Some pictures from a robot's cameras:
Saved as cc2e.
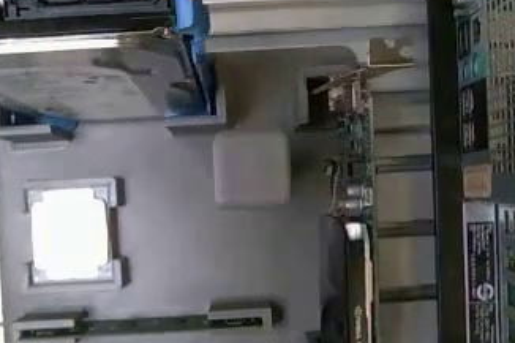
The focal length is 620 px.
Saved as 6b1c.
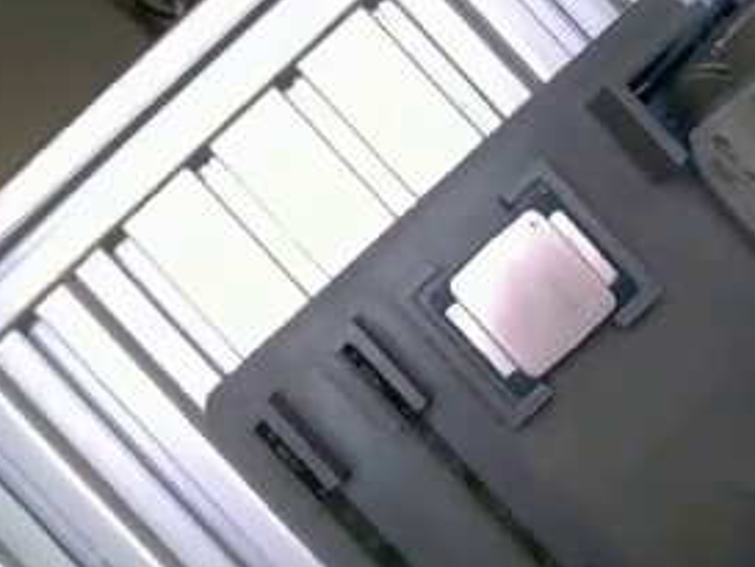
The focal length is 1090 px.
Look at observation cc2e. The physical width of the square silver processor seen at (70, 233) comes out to 48 mm.
